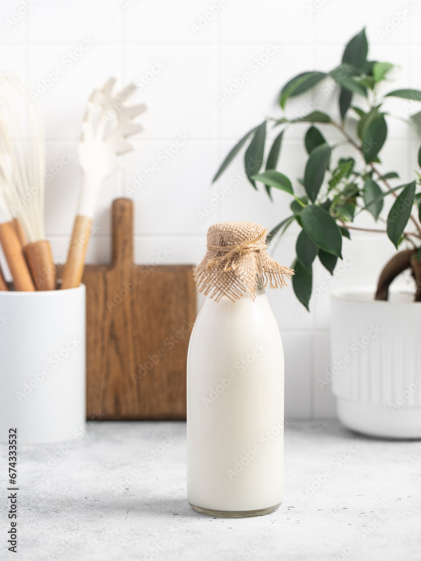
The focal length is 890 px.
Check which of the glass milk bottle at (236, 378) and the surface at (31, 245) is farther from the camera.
the surface at (31, 245)

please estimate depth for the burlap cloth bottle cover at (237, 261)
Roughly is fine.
611 mm

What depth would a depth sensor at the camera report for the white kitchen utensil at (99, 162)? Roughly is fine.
842 mm

